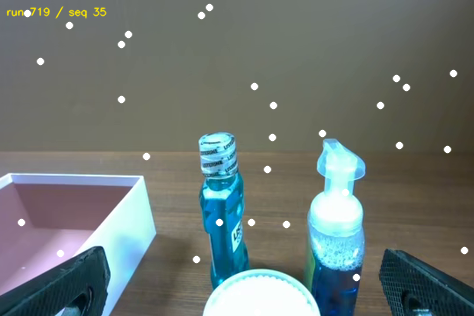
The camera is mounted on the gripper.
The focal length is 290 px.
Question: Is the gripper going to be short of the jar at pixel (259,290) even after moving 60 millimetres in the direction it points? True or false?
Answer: true

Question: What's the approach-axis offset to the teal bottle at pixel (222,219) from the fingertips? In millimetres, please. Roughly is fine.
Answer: approx. 123 millimetres

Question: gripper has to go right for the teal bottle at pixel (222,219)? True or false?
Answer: false

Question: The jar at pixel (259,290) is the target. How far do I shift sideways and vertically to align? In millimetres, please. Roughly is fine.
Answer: 5 millimetres to the right and 108 millimetres down

